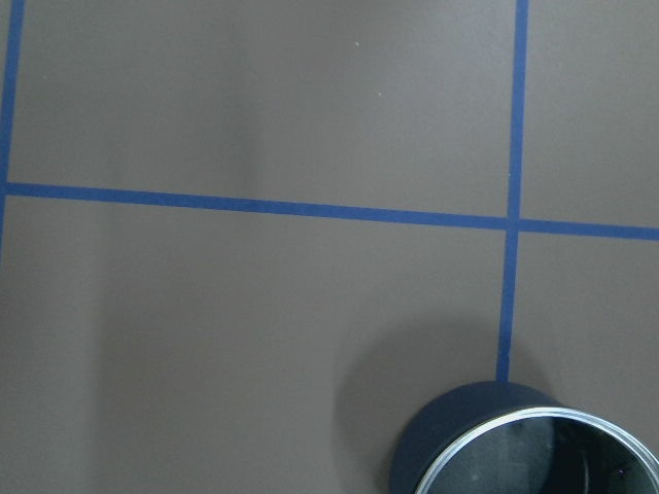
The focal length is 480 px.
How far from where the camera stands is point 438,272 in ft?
1.240

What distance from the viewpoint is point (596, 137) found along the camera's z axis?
38.1 cm

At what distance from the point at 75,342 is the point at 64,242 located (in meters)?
0.078

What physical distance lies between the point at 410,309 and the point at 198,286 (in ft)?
0.549

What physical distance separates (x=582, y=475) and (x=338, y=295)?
0.775 feet

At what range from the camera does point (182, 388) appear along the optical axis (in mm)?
373

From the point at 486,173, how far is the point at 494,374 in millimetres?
159

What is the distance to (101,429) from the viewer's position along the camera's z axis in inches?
14.60

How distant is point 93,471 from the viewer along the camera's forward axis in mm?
370

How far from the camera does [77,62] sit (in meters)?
0.373

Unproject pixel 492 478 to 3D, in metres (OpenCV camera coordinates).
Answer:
(0.127, 0.178, 0.371)

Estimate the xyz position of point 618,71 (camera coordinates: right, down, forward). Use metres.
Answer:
(0.232, -0.143, 0.382)

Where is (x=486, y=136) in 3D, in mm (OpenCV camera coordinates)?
(125, -90, 379)

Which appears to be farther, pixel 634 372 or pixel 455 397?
pixel 634 372

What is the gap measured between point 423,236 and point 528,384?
144 mm

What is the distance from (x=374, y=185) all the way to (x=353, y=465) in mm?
221

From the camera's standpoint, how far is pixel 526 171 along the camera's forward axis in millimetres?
380

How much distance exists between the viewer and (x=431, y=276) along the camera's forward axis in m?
0.378

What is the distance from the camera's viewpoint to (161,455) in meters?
0.372
